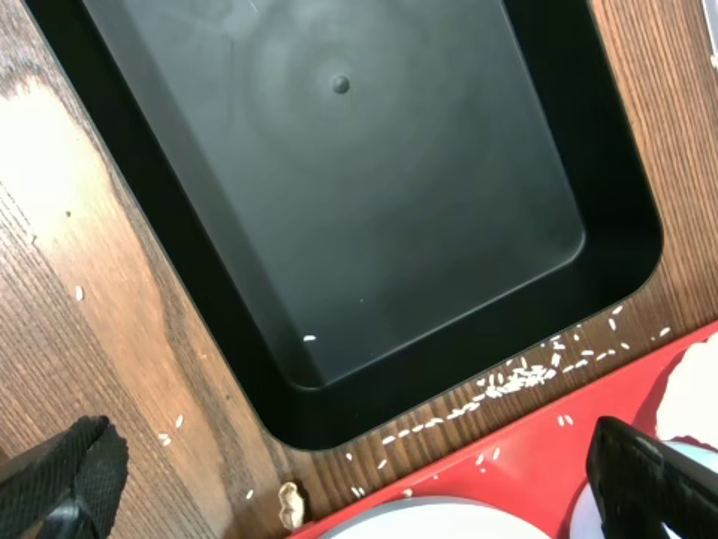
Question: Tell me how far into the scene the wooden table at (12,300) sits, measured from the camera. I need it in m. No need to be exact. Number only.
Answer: 0.21

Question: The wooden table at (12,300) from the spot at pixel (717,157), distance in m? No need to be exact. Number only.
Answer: 0.35

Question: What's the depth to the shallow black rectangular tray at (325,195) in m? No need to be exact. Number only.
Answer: 0.22

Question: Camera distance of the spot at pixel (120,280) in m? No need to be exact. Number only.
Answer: 0.22

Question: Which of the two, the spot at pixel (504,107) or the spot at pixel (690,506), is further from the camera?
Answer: spot at pixel (504,107)

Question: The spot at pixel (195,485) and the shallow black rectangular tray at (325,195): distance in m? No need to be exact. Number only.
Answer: 0.16

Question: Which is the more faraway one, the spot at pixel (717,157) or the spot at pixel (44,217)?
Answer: spot at pixel (717,157)

